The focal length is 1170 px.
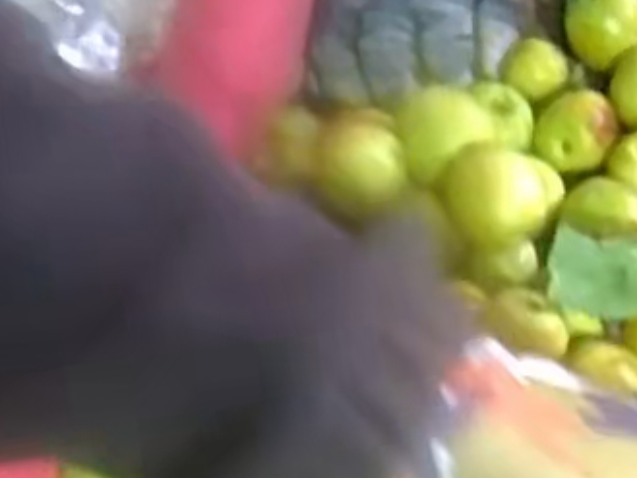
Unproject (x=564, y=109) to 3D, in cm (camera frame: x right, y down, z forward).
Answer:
(10.7, -5.6, 50.5)

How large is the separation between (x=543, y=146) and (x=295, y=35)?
115 millimetres

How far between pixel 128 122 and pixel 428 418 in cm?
8.9

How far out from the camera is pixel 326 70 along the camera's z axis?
52.2 centimetres

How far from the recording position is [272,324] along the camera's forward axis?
227mm

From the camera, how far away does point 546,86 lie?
526 millimetres

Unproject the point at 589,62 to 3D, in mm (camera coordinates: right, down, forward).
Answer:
(124, -81, 533)

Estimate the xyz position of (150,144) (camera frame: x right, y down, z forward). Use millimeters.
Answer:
(-35, -19, 252)

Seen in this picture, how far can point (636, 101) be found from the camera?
0.502m

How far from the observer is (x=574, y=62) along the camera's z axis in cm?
53.7

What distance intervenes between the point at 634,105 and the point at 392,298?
0.950 feet

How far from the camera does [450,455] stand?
0.795 feet

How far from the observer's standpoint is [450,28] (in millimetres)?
511

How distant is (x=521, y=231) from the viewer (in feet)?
1.493

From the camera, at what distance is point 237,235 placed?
0.240 m

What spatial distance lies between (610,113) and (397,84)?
0.093 metres
